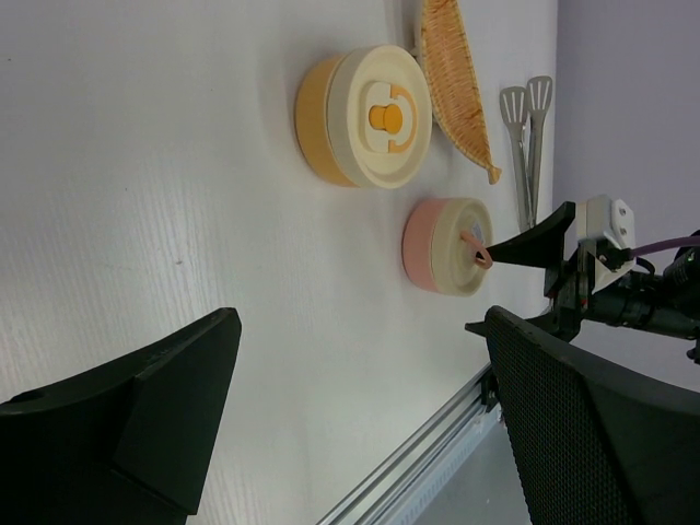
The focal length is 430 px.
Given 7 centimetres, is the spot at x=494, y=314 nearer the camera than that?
Nope
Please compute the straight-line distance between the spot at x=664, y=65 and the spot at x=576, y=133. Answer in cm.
18
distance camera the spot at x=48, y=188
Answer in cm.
23
